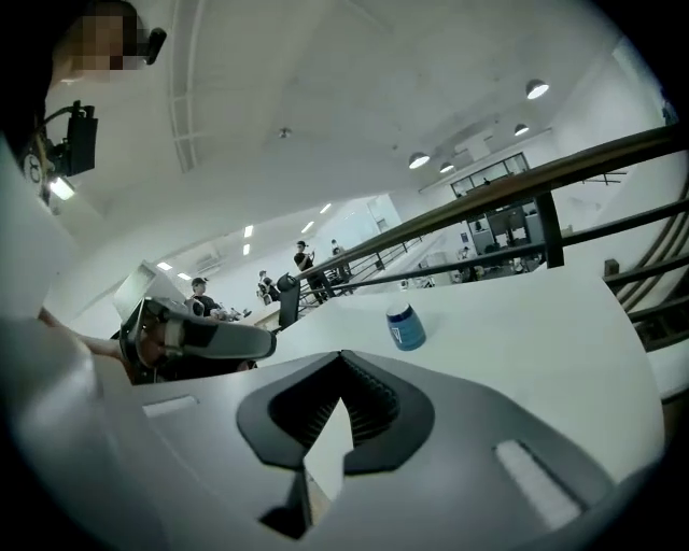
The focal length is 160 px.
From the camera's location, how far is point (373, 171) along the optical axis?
387.6cm

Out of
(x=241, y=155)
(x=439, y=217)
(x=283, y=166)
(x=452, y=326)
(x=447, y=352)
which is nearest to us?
(x=447, y=352)

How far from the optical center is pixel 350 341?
495mm

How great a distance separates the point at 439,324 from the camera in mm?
362

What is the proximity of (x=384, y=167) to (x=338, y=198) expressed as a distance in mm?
1863

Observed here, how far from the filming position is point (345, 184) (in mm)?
3507

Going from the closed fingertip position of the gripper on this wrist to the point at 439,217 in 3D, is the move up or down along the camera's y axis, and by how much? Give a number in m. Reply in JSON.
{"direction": "up", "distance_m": 0.257}

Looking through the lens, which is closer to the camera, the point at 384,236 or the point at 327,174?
the point at 384,236

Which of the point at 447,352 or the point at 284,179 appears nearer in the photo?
the point at 447,352

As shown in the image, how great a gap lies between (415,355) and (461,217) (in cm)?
48.3

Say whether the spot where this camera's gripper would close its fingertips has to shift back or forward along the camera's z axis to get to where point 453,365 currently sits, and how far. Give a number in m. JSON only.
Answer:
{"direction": "forward", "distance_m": 0.127}

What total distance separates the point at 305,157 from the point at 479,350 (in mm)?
3563

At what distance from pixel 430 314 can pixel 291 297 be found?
1.44 metres

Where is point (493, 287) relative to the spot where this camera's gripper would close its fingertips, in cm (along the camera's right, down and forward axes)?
(44.1, -1.0, 26.5)

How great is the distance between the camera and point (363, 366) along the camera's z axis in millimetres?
84

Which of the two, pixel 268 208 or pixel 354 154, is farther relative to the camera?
pixel 354 154

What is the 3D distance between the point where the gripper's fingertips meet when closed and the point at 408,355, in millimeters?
287

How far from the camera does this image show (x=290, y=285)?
165.0 cm

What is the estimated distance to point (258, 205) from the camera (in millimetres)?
2511

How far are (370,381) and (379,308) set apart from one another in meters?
0.58

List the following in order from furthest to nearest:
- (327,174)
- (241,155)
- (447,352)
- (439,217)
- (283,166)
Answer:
(327,174) > (283,166) > (241,155) > (439,217) > (447,352)

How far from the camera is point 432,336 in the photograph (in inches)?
13.26

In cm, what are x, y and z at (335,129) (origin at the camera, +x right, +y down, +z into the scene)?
(-16.6, -282.5, 257.7)

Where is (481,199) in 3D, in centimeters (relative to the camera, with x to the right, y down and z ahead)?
(44.0, -23.5, 39.9)

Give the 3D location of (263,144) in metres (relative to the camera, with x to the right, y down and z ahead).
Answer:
(-1.367, -2.184, 2.163)

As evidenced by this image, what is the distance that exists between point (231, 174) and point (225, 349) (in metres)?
3.08

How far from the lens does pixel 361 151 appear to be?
333.1cm
